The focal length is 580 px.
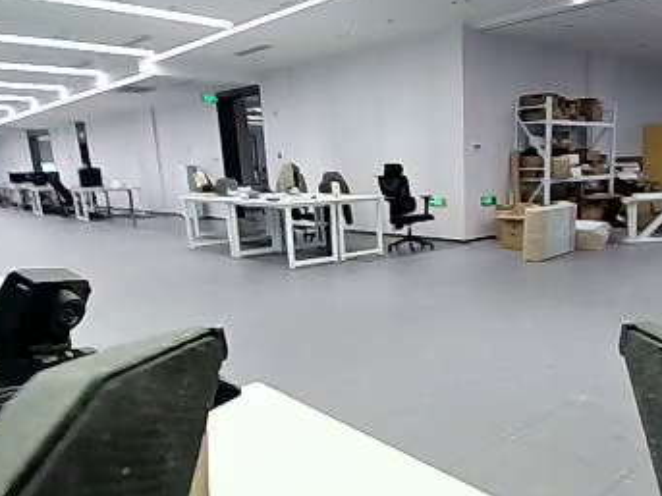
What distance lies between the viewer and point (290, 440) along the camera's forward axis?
0.754 m

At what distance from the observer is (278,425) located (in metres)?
0.805

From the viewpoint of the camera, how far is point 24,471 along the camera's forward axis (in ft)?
0.213

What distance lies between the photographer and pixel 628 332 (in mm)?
93

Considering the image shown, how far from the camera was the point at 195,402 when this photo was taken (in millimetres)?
93

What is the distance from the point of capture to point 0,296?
316mm

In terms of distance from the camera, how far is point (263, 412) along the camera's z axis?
85.6cm
